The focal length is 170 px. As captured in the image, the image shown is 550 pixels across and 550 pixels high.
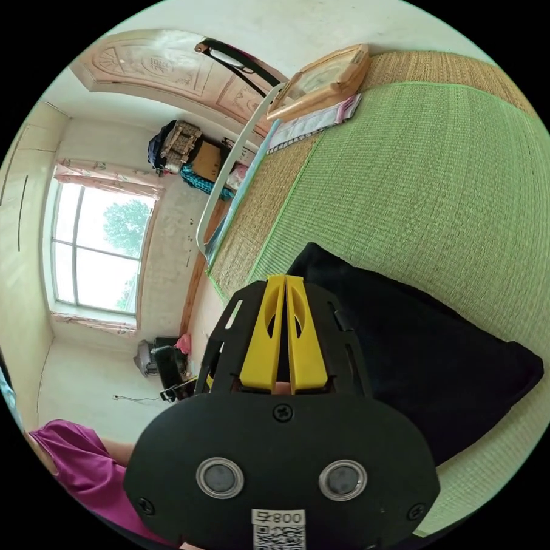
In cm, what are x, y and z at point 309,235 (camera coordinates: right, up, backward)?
(7.7, 8.9, -37.1)

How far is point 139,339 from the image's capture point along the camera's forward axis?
3.14m

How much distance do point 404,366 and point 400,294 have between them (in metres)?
0.10

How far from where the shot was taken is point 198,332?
2973 millimetres

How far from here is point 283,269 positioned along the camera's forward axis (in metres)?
0.41

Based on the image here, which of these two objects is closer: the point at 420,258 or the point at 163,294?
the point at 420,258

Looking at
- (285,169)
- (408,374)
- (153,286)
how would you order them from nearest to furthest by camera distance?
(408,374)
(285,169)
(153,286)

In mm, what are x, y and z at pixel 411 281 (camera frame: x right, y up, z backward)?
(197, -8, -198)

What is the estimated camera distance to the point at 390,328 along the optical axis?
18.3cm

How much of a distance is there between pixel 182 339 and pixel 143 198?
2824 mm

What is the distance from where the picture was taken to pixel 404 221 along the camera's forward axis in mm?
216

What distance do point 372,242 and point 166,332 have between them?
4423 millimetres

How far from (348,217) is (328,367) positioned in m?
0.31

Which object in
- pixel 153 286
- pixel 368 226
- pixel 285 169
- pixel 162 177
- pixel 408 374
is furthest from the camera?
pixel 153 286

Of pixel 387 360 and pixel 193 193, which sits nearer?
pixel 387 360

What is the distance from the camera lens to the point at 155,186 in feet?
7.07

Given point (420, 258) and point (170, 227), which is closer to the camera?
point (420, 258)

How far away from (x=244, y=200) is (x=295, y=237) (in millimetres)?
405

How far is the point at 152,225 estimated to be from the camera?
2.49 meters

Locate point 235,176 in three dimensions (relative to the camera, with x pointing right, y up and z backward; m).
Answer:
(-0.489, 1.185, -1.848)

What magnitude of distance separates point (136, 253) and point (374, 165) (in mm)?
3697

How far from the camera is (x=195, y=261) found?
3.16 meters

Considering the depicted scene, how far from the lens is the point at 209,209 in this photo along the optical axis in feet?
2.51
